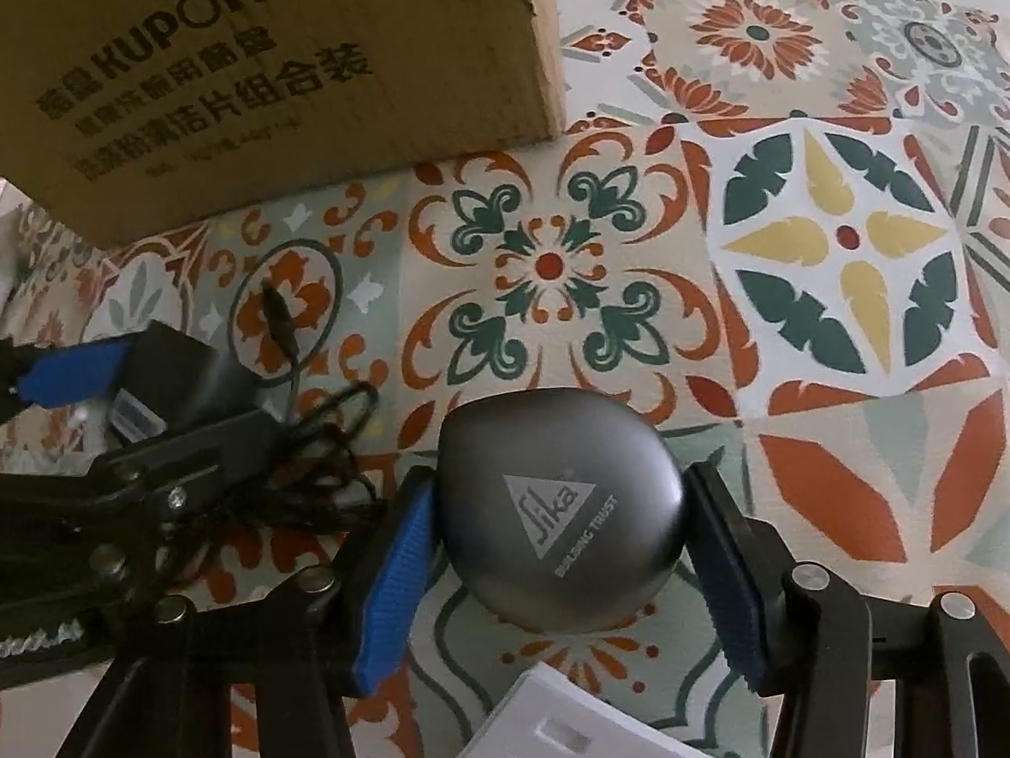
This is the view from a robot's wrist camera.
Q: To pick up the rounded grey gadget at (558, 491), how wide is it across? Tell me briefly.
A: Just about 5.2cm.
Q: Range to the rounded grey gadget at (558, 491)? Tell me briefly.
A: About 10.2cm.
